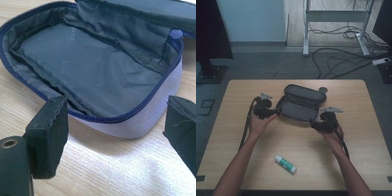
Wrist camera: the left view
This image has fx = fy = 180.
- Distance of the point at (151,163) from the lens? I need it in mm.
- 146 millimetres
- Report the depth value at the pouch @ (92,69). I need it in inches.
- 8.1 inches
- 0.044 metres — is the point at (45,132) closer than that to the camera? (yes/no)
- No
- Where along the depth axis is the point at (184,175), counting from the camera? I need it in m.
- 0.137 metres
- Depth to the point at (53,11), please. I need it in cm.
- 25.9 centimetres
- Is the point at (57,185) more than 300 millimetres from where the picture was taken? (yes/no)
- No
